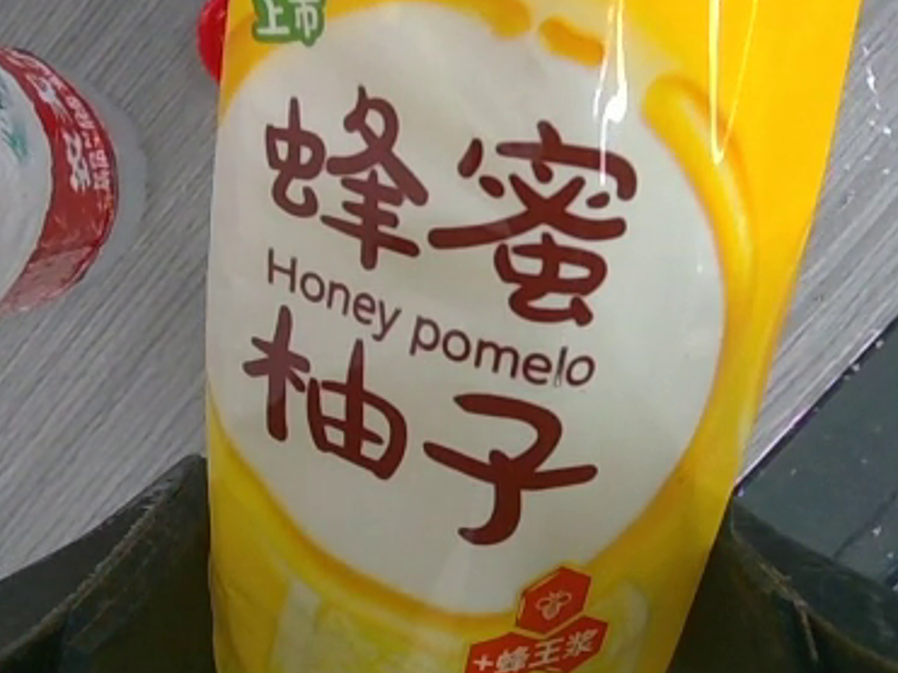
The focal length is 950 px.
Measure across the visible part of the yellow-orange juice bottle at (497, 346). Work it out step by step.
Real size ≈ 5.3 cm
Endpoints: (209, 311), (763, 380)
Apparent size = √((763 - 209)² + (380 - 311)²) = 558 px
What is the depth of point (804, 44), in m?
0.07
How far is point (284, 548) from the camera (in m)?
0.09
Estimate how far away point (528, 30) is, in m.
0.07
